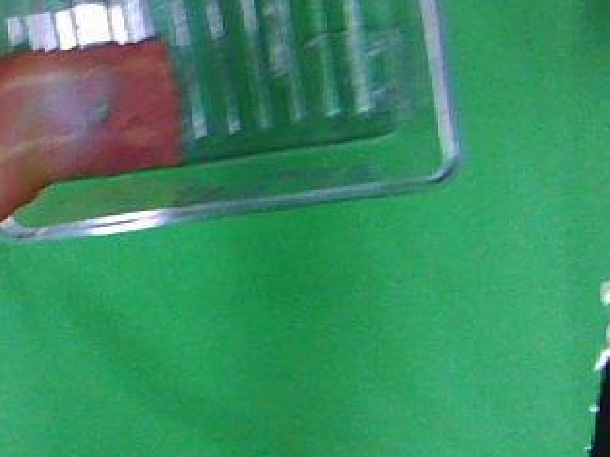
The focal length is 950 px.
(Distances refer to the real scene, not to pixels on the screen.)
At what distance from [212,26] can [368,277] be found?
99 millimetres

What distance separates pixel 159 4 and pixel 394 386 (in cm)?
15.1

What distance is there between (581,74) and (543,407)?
11.5 cm

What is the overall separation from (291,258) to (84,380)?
0.082m

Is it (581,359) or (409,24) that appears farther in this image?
(581,359)

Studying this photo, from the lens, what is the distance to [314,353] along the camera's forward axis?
330mm

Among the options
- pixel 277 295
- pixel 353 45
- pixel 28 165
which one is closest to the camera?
pixel 28 165

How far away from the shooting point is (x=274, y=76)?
30.3 centimetres

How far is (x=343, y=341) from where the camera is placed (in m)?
0.330

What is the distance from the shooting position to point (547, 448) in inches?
13.74

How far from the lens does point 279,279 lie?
0.322 m

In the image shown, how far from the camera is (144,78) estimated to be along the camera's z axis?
29.7cm

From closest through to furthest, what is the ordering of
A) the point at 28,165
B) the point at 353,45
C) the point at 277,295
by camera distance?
the point at 28,165, the point at 353,45, the point at 277,295

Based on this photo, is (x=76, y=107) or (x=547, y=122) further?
(x=547, y=122)

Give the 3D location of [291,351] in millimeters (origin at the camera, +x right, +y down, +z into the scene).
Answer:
(-5, 42, 329)

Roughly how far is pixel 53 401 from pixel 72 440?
0.016 meters

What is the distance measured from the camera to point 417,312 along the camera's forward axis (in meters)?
0.330

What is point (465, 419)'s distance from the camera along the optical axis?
13.49 inches

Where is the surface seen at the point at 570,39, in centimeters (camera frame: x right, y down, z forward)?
(8.4, -6.0, 31.1)

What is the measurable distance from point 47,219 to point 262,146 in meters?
0.075

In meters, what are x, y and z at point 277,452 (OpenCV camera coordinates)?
(-0.010, 0.077, 0.339)

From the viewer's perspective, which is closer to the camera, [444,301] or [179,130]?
[179,130]

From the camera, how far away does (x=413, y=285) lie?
1.075 ft
